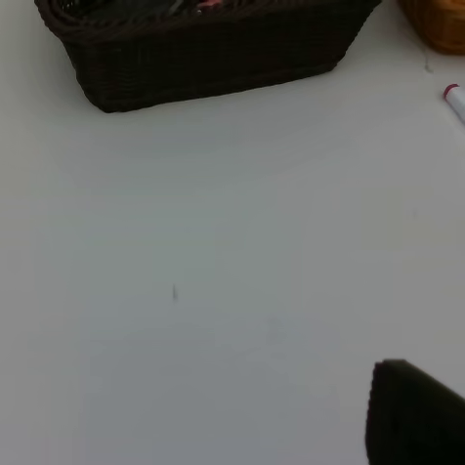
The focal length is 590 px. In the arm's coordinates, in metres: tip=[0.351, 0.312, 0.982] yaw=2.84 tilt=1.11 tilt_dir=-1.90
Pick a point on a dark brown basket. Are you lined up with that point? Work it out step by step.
Dark brown basket: at (211, 54)
Spot straight below the gripper: below the picture
Offset right in the picture ≈ 0.051 m
Offset up in the picture ≈ 0.364 m
Picture right, in the arm's axes = (cos(yaw), sin(yaw)) = (cos(2.84), sin(2.84)) = (-0.955, 0.297)
Picture up, in the arm's axes = (-sin(yaw), cos(yaw)) = (-0.297, -0.955)
Move = offset right × picture right + offset up × picture up = 0.051 × (-0.955, 0.297) + 0.364 × (-0.297, -0.955) = (-0.157, -0.332) m
Goal = tip + move = (0.351, 0.312) + (-0.157, -0.332) = (0.194, -0.020) m
Length of the move = √((-0.157)² + (-0.332)²) = 0.367 m
Lined up (within 0.02 m)? 0.367 ≥ 0.02, so no
